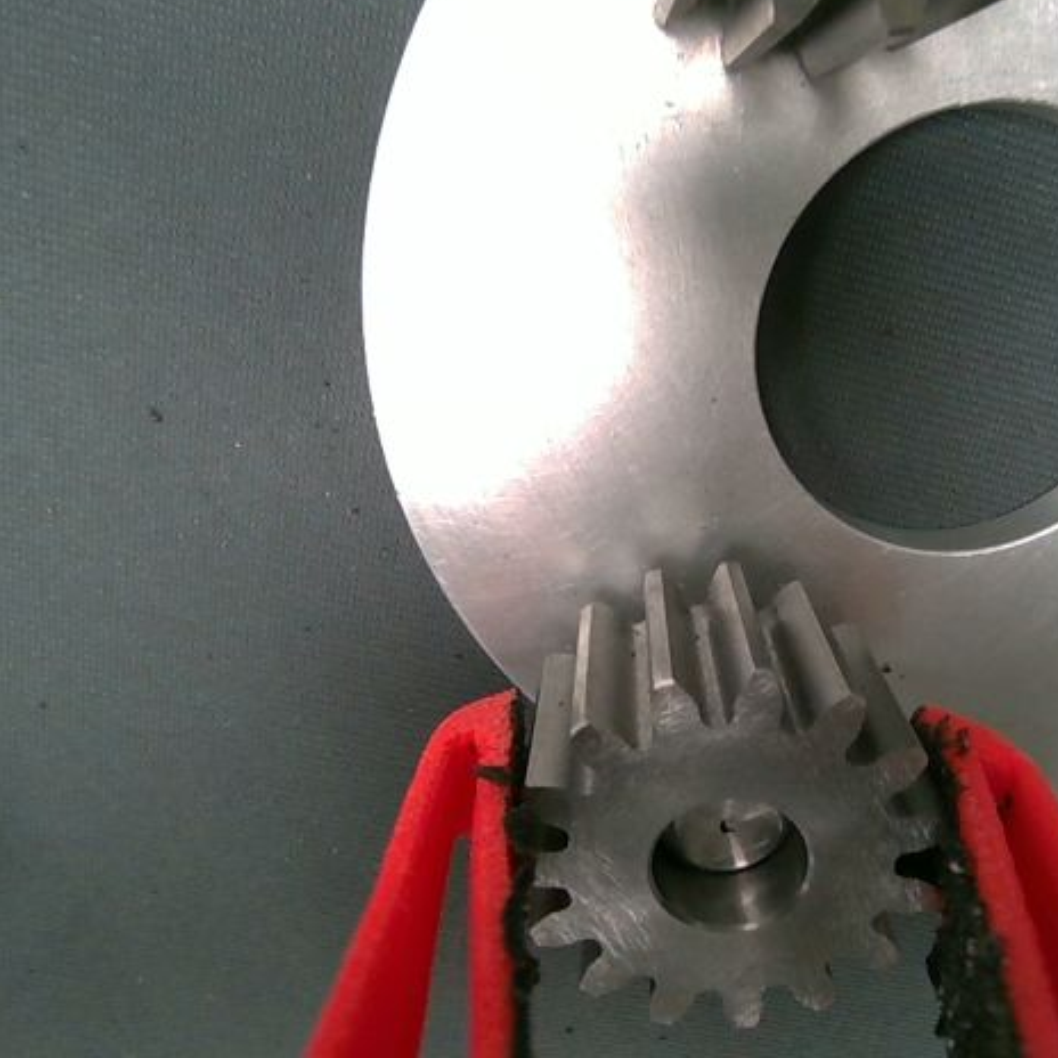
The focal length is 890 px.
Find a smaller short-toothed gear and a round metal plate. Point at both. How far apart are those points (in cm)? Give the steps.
Smaller short-toothed gear: at (728, 760), depth ~ 8.0 cm
Round metal plate: at (591, 192), depth ~ 9.6 cm
Gap in the image plane ~ 5.8 cm
Depth gap = 9.6 - 8.0 = 1.6 cm
Distance = sqrt(gap in the image plane**2 + depth gap**2) = sqrt(5.8**2 + 1.6**2) = 6.0 cm
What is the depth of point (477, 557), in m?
0.109
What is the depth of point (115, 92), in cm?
9.7
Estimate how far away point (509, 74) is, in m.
0.092
